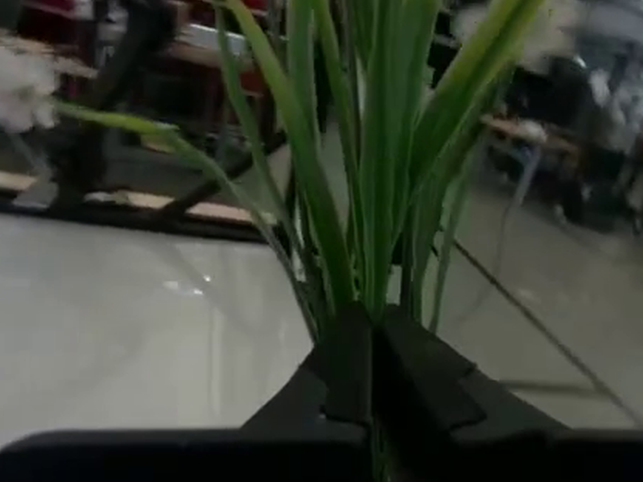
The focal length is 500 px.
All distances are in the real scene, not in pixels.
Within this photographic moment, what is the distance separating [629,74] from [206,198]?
14.916 ft

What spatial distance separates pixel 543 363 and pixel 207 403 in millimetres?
2420

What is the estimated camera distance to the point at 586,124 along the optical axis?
4.341 m

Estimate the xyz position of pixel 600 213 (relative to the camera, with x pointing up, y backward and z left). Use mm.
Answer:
(247, -4501, -2546)

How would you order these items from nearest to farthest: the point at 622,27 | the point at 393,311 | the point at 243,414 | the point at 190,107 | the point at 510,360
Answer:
the point at 393,311 → the point at 243,414 → the point at 510,360 → the point at 190,107 → the point at 622,27

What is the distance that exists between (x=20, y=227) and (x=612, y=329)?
3319 millimetres

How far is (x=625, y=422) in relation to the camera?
222.0 centimetres

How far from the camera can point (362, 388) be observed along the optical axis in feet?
0.221

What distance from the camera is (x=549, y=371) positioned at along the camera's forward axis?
97.59 inches

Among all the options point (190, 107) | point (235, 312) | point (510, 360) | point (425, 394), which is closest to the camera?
point (425, 394)

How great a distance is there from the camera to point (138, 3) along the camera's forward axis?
0.799 metres

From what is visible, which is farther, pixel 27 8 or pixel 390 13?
pixel 27 8

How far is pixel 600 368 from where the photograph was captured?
262.0 centimetres

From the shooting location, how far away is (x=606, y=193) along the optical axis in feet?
14.556

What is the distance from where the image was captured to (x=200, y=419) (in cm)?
50.8

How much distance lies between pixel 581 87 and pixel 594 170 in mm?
740

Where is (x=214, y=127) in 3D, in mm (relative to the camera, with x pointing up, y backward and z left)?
(724, -3205, 685)

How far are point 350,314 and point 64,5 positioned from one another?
12.889ft

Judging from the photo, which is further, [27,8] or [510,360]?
[27,8]

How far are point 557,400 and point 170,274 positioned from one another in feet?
6.906

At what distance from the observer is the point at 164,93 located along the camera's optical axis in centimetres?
315.5

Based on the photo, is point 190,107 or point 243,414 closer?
point 243,414

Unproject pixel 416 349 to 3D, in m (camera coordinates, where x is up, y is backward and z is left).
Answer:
(-0.018, -0.081, -0.015)
